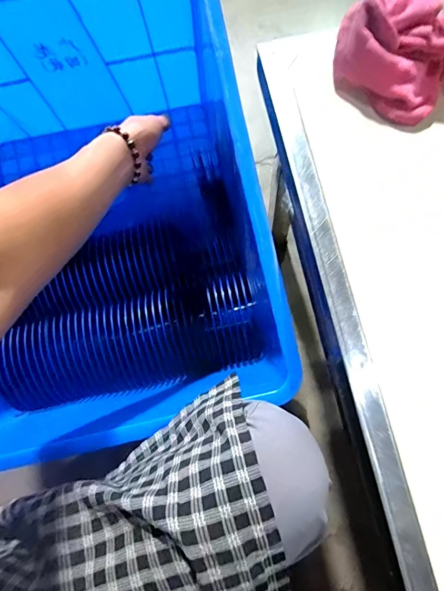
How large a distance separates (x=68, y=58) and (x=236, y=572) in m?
0.739

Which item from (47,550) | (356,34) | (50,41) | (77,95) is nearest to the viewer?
(47,550)

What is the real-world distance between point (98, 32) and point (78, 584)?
27.78 inches

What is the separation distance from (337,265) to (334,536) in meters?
0.631

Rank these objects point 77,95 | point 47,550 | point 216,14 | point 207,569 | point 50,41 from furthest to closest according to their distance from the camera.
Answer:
1. point 77,95
2. point 50,41
3. point 216,14
4. point 47,550
5. point 207,569

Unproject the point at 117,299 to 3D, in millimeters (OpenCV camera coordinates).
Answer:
(-177, 7, 656)

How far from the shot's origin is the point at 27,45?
600mm

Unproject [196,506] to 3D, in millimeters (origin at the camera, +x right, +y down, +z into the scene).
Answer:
(-18, 150, 266)

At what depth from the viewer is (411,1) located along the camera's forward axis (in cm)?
37.2

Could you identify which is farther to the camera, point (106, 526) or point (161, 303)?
point (161, 303)

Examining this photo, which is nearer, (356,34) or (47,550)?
(47,550)

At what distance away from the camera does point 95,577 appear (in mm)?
290

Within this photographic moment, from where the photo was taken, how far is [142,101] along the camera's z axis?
78.6cm

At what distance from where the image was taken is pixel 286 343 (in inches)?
16.66

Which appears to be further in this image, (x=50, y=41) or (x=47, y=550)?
(x=50, y=41)

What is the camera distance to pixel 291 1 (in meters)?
1.107

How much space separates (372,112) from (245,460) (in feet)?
1.206

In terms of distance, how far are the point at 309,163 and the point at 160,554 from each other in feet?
1.223

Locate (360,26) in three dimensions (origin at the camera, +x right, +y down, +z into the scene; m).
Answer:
(0.132, -0.255, 0.366)

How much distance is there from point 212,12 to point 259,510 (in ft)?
1.658

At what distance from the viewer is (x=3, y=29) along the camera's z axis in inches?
22.29

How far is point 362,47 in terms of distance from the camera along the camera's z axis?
1.223 ft

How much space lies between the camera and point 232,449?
0.283m
